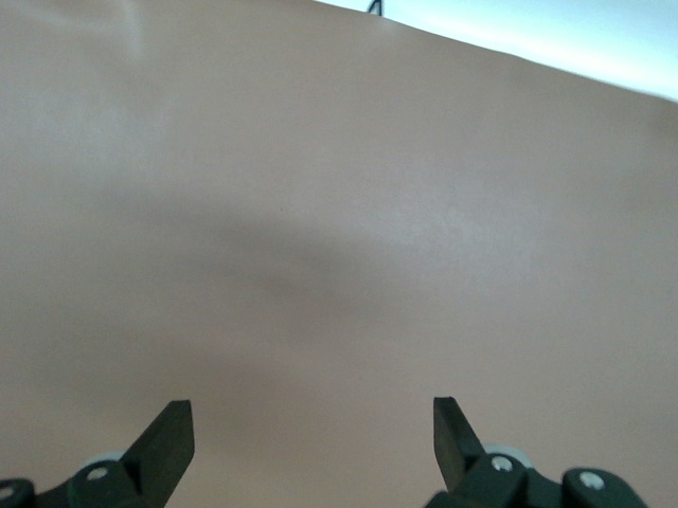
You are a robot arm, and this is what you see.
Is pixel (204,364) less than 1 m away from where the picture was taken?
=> Yep.
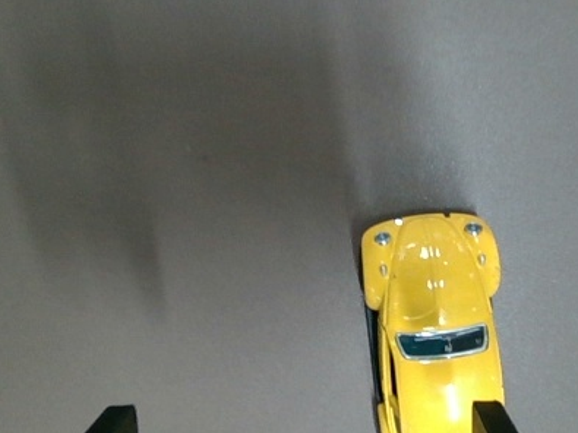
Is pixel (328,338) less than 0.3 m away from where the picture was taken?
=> Yep.
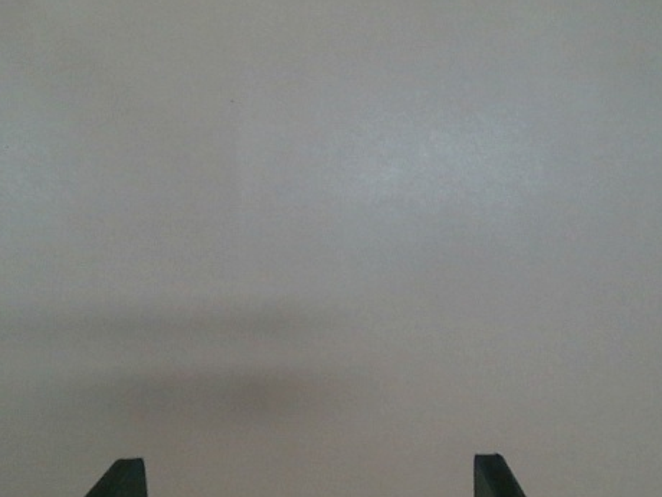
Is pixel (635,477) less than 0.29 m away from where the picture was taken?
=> Nope.
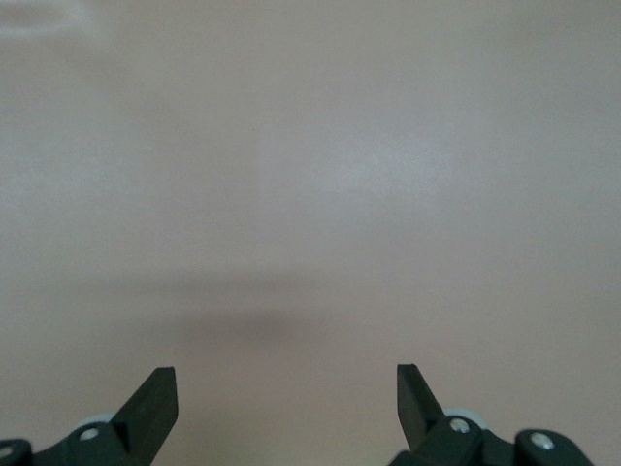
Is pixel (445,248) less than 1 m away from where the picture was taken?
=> Yep.
